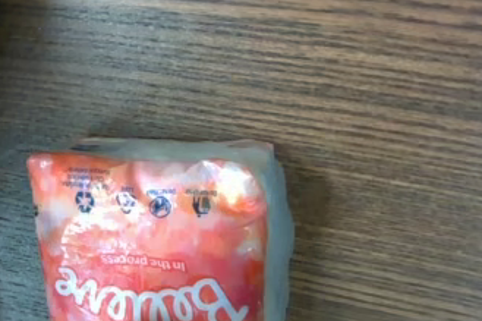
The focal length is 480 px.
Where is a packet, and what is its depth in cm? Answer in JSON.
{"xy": [164, 224], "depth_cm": 9.6}
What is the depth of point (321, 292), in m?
0.124
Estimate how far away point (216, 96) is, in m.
0.116
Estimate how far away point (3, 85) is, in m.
0.128
